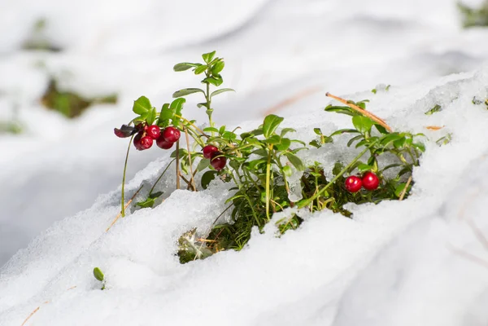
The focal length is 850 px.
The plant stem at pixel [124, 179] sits 42.1 cm from the camera.
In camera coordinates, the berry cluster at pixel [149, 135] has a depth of 40.4 cm.
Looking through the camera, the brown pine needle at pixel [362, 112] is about 39.6 cm away.
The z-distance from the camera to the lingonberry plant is 38.6 cm.
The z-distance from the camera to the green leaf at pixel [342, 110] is 40.1 cm.
